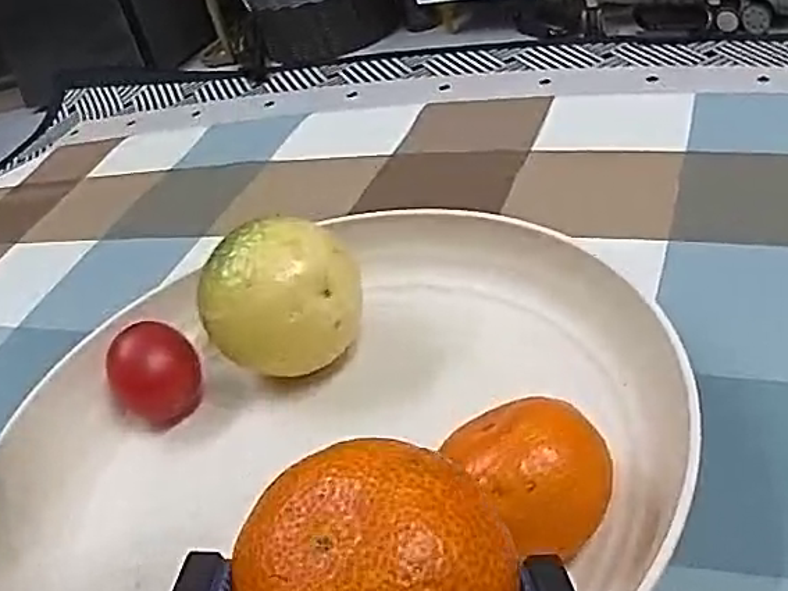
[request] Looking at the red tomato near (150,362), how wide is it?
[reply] roughly 1.2 inches
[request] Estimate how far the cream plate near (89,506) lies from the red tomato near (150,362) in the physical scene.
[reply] roughly 1.9 inches
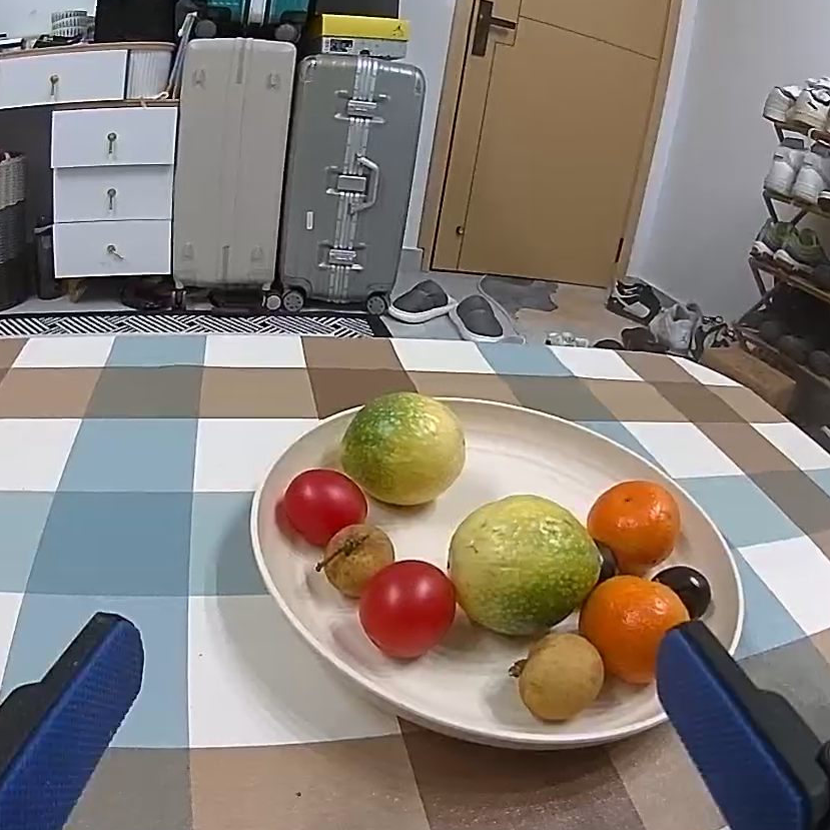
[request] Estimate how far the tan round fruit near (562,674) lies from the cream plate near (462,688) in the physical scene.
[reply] roughly 1.4 inches
